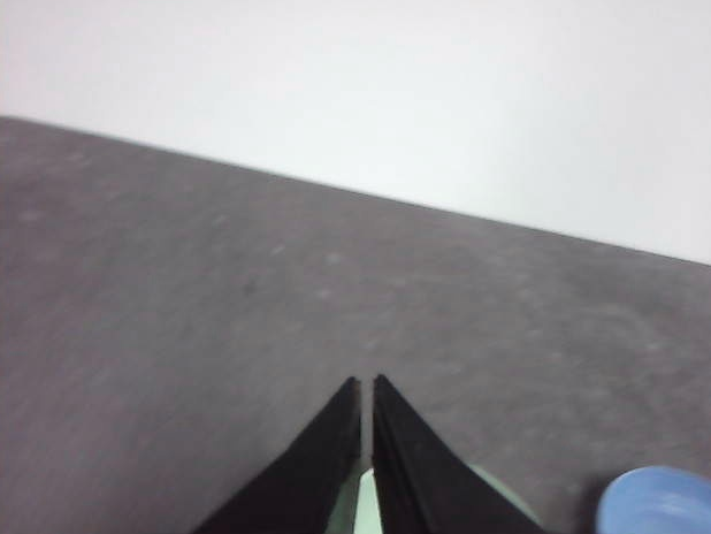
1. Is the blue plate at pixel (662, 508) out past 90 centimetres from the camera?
No.
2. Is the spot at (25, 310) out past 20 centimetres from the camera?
Yes.
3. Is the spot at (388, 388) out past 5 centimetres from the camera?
Yes.
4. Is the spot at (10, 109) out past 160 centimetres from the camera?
No.
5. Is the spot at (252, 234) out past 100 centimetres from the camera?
No.
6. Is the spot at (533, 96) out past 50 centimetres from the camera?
Yes.
